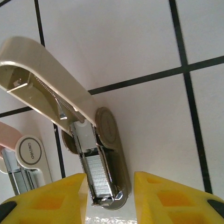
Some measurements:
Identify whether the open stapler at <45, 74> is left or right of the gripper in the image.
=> Left, that's it.
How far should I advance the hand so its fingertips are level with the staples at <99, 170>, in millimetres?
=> About 16 millimetres.
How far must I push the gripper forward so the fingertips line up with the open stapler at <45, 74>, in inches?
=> It's 0.2 inches.
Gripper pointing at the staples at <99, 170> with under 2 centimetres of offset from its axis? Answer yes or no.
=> Yes.
